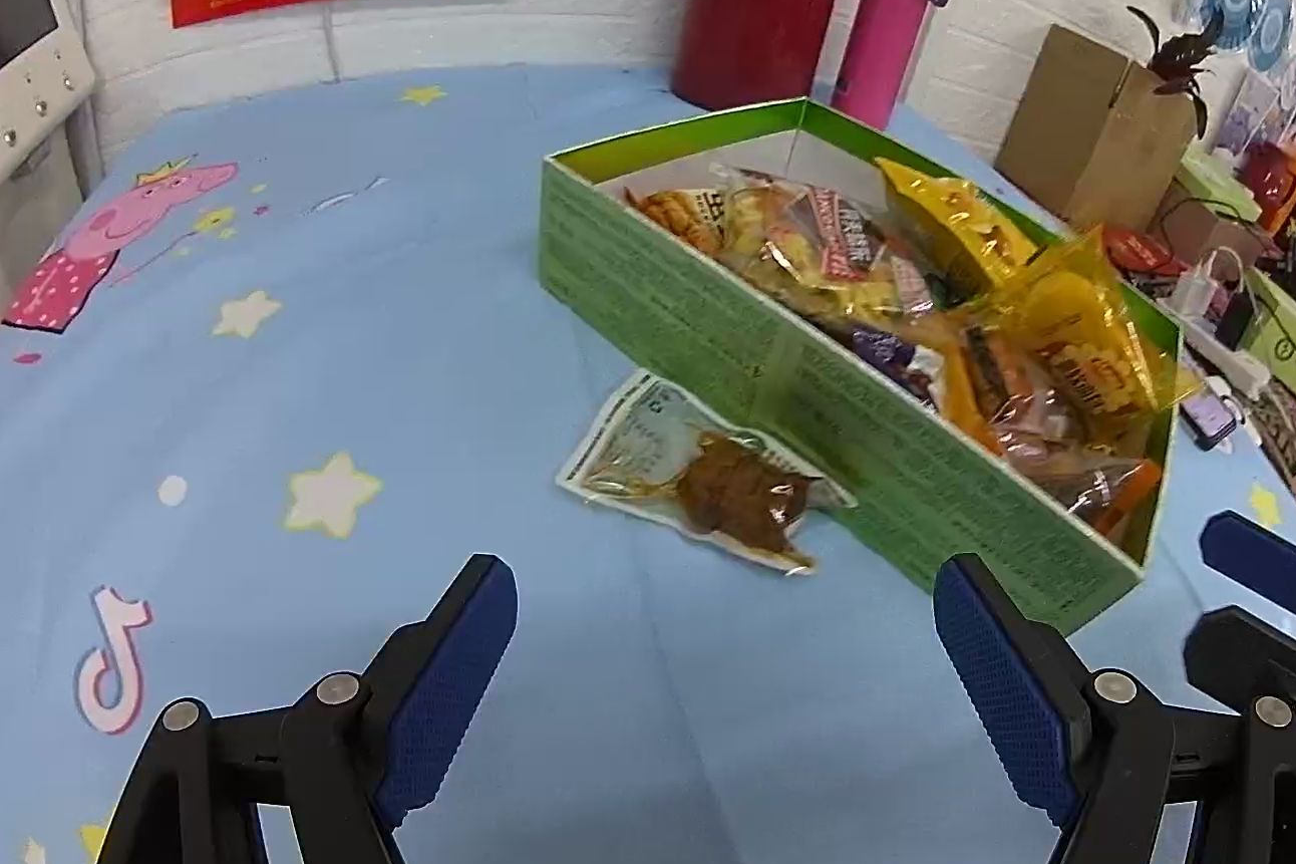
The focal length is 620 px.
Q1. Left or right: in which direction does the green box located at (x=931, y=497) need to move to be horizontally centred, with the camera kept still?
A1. left

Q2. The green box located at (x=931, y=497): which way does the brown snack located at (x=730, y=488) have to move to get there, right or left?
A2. right

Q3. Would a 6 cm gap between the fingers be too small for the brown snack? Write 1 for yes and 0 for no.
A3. 0

